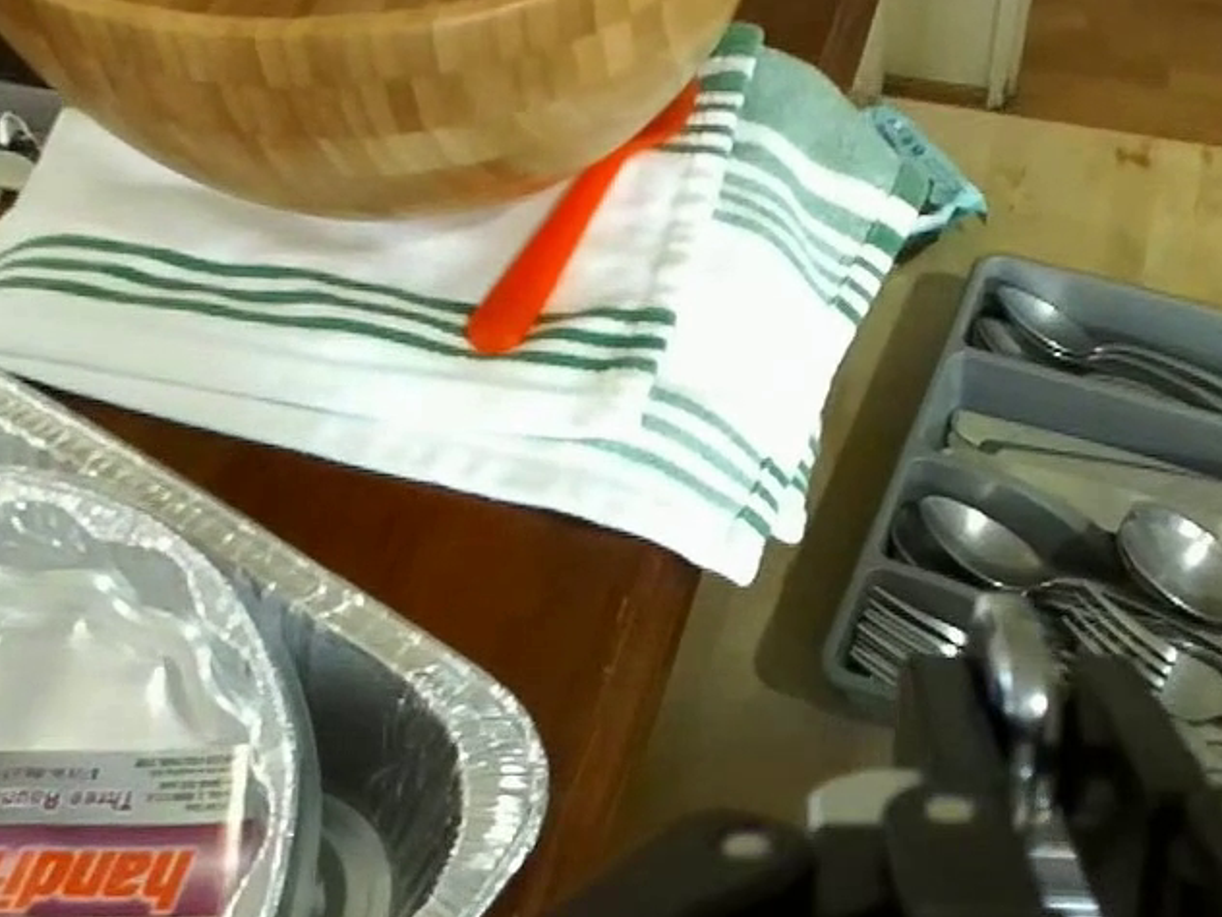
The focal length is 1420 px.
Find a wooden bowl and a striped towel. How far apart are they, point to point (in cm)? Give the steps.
Wooden bowl: at (368, 53), depth ≈ 38.6 cm
Striped towel: at (782, 250), depth ≈ 53.7 cm
Offset in the image plane ≈ 11.7 cm
Depth offset = 53.7 − 38.6 = 15.1 cm
Distance = √(offset in the image plane² + depth offset²) = √(11.7² + 15.1²) = 19.1 cm
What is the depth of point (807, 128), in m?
0.570
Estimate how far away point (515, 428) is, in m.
0.476
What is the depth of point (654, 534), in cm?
46.6
